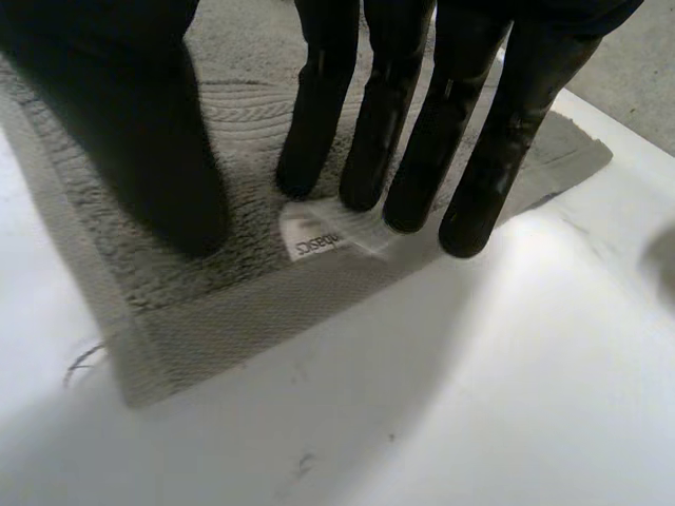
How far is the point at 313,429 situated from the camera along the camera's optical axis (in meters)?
0.099

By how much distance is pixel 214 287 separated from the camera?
115mm

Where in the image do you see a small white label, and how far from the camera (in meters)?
[315, 240], 0.144 meters

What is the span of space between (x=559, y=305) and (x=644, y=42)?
0.481 m

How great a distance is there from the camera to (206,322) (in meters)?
0.107

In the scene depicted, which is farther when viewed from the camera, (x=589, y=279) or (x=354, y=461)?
(x=589, y=279)

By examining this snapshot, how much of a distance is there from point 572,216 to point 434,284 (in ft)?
0.459

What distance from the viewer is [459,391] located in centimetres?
12.3

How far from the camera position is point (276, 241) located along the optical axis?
0.137 m

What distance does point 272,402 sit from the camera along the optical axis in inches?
3.91

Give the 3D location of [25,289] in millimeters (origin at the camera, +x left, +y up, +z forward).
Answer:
(71, -9, 95)

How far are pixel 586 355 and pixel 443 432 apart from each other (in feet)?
0.268

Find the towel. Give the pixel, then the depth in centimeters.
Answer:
[243, 305], 11.5 centimeters

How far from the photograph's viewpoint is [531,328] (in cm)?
15.6

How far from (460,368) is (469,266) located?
0.052m

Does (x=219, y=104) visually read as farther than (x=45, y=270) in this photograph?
Yes

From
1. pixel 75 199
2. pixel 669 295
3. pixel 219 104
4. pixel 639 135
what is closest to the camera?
pixel 75 199

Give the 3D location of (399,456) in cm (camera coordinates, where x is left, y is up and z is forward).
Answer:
(-1.6, -5.1, 10.2)

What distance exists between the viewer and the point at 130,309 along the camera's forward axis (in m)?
0.102
